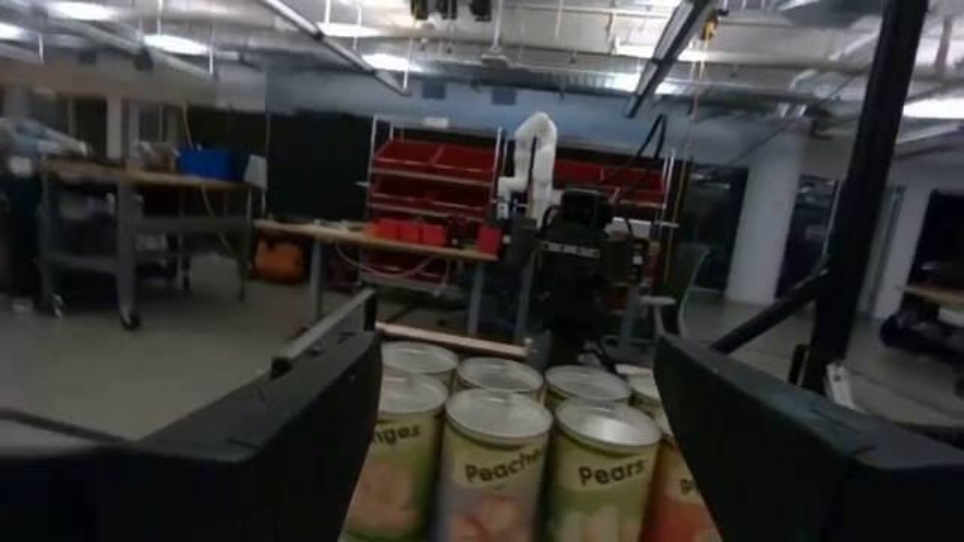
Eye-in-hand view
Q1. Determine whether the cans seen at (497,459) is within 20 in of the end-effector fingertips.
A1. Yep

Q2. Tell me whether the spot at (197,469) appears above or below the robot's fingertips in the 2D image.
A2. Below

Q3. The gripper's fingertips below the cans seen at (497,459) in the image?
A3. Nope

